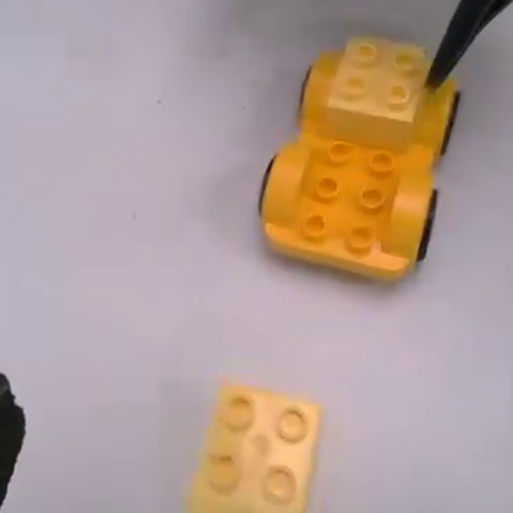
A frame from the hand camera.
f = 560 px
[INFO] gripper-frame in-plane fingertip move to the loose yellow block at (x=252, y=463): left by 0.01 meters, then down by 0.06 meters
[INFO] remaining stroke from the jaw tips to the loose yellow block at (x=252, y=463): 0.04 meters
